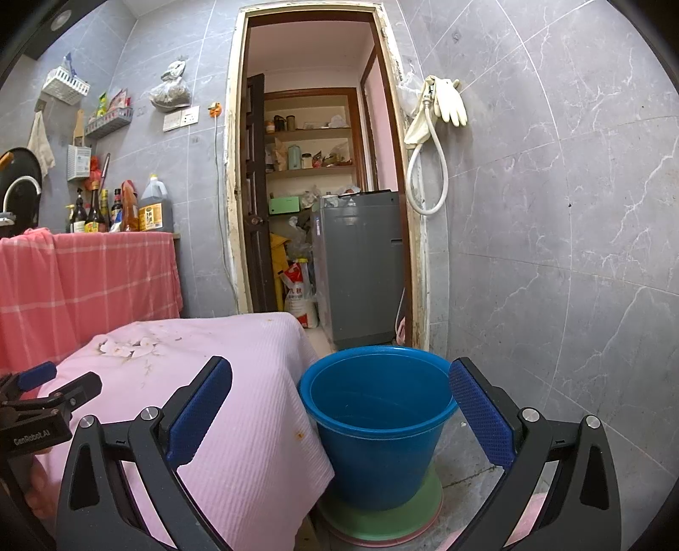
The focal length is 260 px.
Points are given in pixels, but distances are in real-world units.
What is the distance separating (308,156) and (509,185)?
1.905m

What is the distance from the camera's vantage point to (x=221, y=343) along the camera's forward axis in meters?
0.368

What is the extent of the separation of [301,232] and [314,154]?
0.800m

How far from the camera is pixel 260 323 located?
46.3 centimetres

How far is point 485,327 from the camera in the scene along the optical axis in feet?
2.525

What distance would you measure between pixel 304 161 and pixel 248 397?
2209 mm

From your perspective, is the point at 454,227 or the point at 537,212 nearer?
the point at 537,212

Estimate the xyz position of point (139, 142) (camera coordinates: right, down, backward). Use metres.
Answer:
(-0.858, -0.613, -0.767)

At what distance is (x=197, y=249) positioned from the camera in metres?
0.888

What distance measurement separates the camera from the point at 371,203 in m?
1.313

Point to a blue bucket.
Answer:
(378,428)

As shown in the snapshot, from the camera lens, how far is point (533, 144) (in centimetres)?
43.9

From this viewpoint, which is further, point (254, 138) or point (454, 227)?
point (254, 138)

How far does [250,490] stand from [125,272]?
64.2 centimetres

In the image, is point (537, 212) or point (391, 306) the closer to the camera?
point (537, 212)

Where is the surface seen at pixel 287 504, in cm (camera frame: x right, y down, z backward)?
(-5.3, 23.5, -19.8)

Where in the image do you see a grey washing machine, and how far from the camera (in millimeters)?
[360,262], 1347 millimeters

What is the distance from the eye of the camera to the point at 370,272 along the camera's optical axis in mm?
1364

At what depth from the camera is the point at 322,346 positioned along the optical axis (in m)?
1.543
